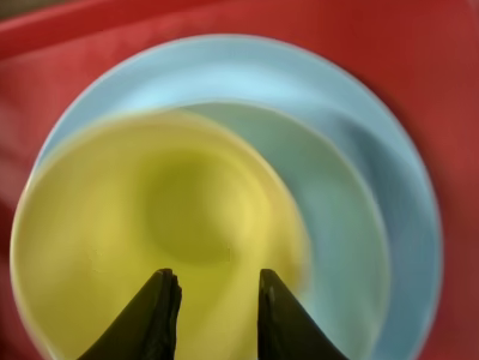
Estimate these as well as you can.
Quick one: fingertip distance to the blue plate @ column 410, row 217? Answer in cm. -> 10.9
